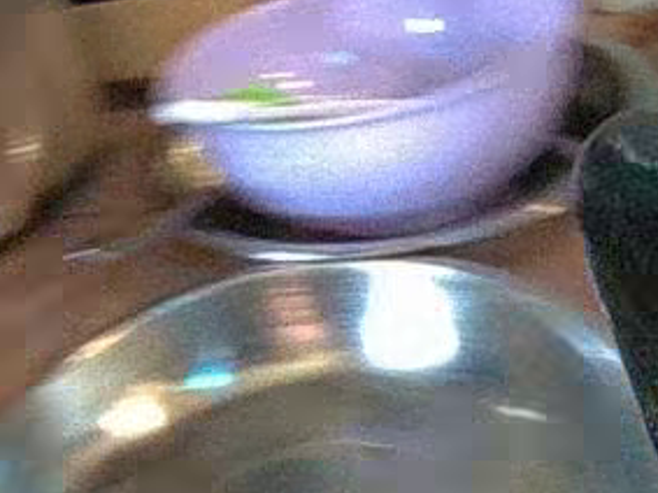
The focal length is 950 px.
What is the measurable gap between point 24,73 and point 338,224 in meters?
0.16

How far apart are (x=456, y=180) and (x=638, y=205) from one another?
19.9cm

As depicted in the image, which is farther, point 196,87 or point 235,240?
point 196,87

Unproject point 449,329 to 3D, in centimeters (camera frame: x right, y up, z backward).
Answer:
(3.0, -2.1, -25.0)

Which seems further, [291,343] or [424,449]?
[291,343]

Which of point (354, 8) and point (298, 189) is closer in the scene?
point (298, 189)

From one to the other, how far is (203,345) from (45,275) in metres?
0.12

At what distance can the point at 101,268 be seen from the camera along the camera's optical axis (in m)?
0.35

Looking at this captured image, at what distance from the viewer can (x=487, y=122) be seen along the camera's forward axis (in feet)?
0.93

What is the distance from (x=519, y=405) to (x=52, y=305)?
0.18 m

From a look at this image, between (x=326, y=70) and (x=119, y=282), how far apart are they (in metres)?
0.11

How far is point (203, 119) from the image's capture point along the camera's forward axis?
10.30 inches

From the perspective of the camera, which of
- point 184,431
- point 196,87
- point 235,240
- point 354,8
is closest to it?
point 184,431

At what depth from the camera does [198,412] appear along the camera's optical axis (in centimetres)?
25.9

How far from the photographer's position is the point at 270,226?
1.017 ft

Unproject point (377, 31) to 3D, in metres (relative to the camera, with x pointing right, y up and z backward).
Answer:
(0.019, 0.087, -0.375)

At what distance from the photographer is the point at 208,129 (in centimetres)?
28.6

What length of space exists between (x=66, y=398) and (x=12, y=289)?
12.0cm

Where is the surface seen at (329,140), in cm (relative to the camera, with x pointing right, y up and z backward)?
(0.0, 3.1, -27.5)

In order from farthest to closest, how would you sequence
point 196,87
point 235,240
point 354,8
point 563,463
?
point 354,8 → point 196,87 → point 235,240 → point 563,463

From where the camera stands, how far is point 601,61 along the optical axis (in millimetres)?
344

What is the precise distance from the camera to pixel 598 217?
0.330ft

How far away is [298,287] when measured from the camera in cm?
26.7
